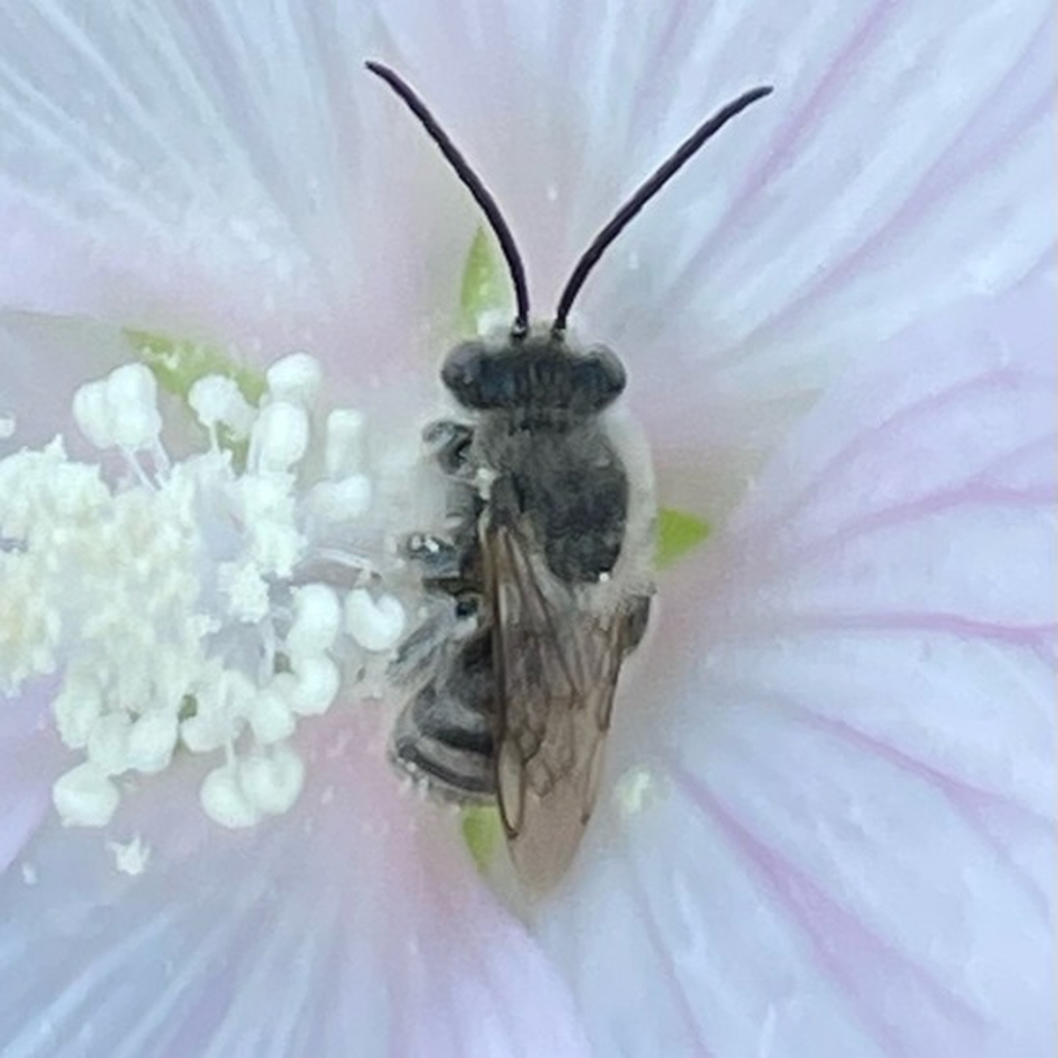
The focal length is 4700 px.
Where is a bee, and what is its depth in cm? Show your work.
Location: (529, 553)
Opposite edges: (414, 91), (524, 881)
Span in the image = sqrt((524 - 414)^2 + (881 - 91)^2) = 798 px
True span: about 1.7 cm
Distance = focal length * true span / span in the image = 4700 * 1.7 / 798 = 10.0 cm
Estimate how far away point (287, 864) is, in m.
0.109
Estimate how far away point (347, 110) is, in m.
0.107
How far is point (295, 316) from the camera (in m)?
0.109
